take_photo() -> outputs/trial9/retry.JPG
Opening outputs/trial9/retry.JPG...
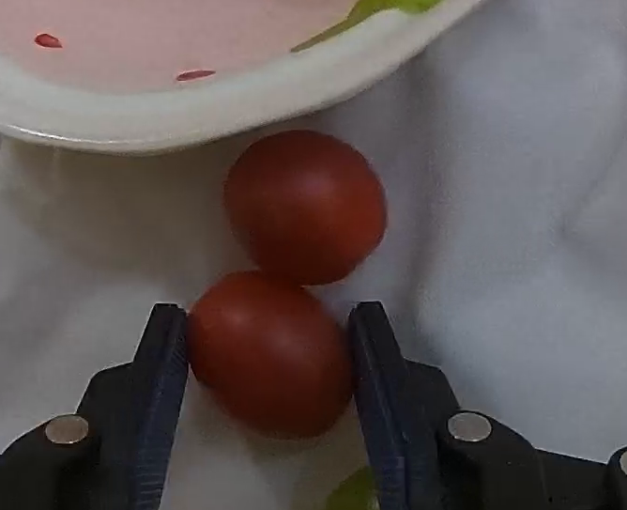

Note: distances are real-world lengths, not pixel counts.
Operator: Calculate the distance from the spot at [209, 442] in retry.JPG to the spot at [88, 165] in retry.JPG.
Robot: Estimated: 7.4 centimetres.
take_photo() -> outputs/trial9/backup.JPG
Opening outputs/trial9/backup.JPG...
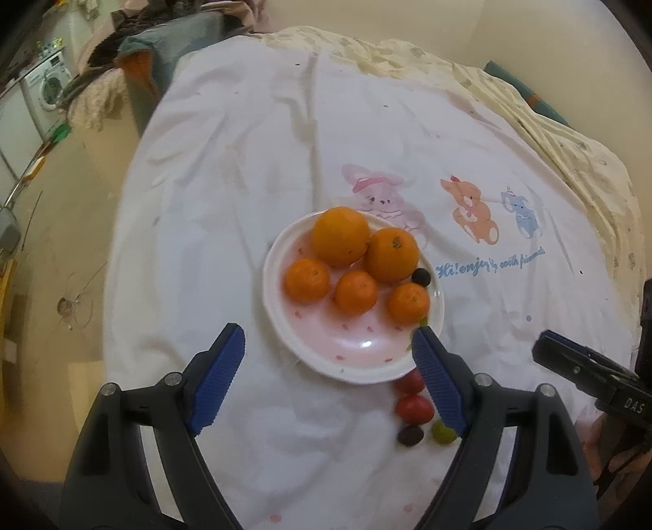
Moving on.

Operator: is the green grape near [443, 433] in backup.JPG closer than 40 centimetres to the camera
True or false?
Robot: True
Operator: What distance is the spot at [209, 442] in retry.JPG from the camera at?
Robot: That's 13.0 centimetres.
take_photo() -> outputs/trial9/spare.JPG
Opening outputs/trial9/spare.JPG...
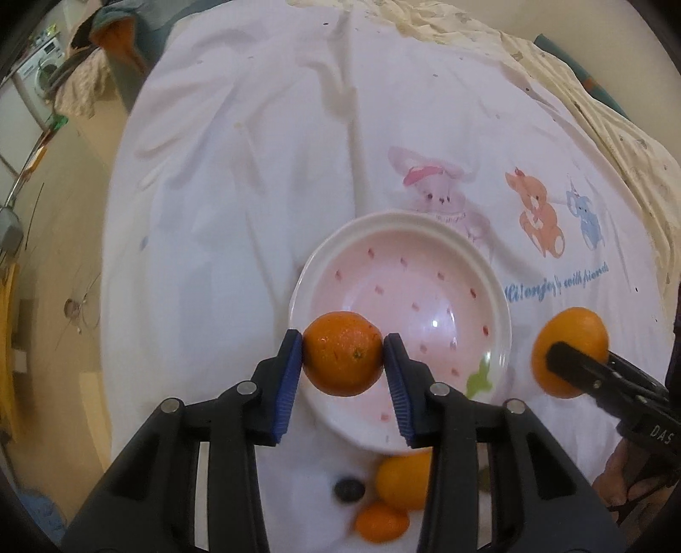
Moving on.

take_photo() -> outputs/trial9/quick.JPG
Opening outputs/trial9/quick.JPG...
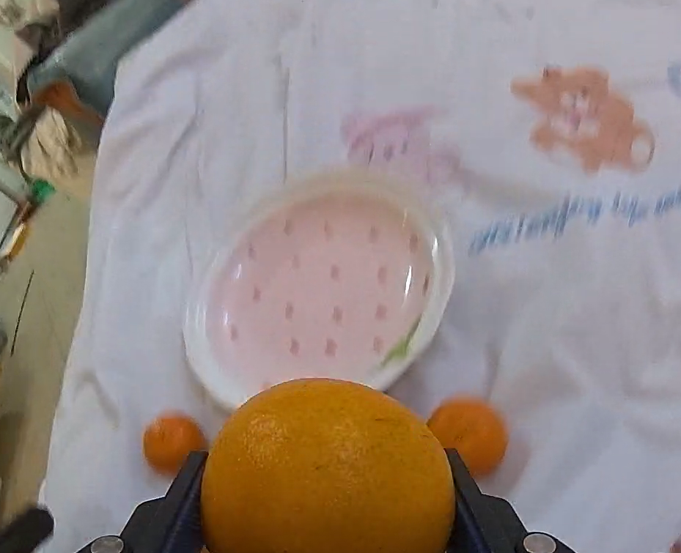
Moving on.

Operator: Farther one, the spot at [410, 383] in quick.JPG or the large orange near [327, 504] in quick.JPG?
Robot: Looks like the spot at [410, 383] in quick.JPG.
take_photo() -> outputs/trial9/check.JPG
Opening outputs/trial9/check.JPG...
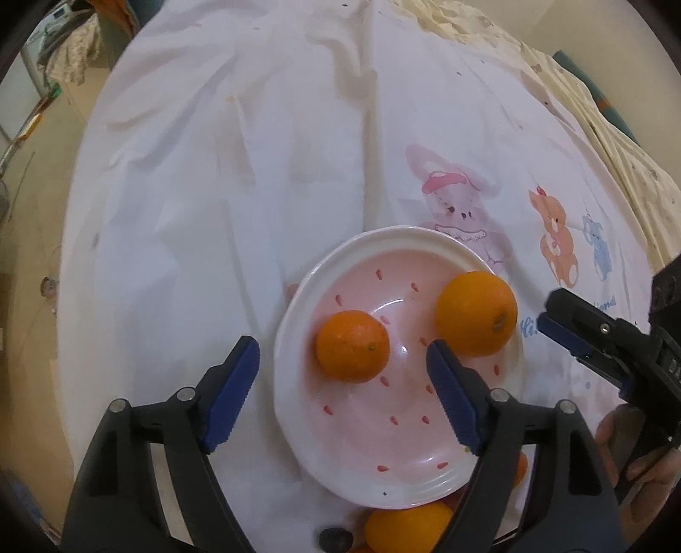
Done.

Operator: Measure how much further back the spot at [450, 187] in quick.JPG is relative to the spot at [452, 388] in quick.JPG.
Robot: Approximately 8.2 centimetres.
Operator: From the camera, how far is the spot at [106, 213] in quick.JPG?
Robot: It's about 48.1 centimetres away.
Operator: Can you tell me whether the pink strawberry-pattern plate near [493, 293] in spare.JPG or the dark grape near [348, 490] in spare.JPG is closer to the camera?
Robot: The closer one is the dark grape.
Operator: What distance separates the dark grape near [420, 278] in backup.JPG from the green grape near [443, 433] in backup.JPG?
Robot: roughly 17.3 centimetres
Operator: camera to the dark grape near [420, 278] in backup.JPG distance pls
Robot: Around 26.8 centimetres.
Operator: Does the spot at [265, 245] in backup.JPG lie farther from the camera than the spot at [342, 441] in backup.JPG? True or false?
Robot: True
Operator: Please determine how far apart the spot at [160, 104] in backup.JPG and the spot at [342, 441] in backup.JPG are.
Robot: Best guess: 47.2 centimetres.
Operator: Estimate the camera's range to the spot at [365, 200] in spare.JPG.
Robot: The depth is 23.9 centimetres.
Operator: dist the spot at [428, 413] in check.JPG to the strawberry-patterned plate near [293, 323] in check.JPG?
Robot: 12.2 centimetres
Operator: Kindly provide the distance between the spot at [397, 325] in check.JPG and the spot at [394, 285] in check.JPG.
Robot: Looks like 2.9 centimetres.
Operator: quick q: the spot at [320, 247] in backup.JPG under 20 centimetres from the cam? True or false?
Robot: False
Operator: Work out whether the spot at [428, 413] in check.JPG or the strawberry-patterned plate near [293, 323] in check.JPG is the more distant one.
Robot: That would be the spot at [428, 413] in check.JPG.
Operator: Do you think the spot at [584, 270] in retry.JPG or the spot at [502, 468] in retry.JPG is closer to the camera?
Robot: The spot at [502, 468] in retry.JPG.
